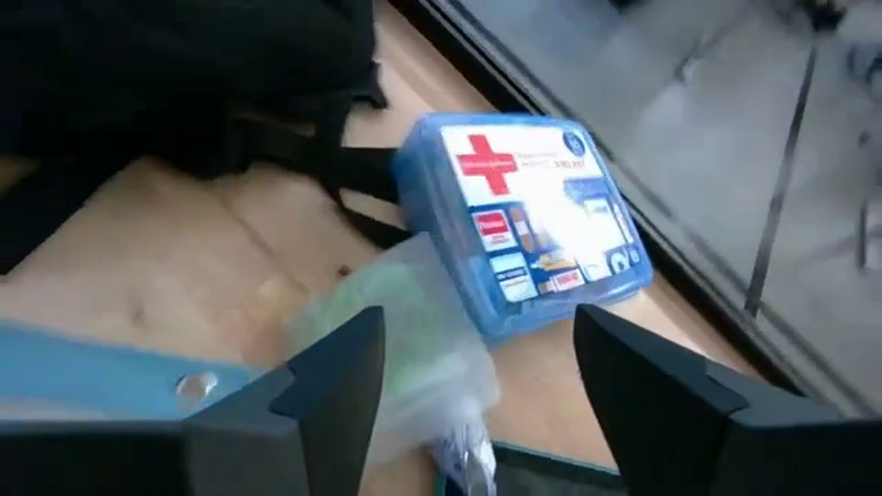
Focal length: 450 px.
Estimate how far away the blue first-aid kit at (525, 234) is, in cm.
26.1
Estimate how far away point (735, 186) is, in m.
2.281
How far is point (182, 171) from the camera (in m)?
0.234
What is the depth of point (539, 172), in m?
0.276
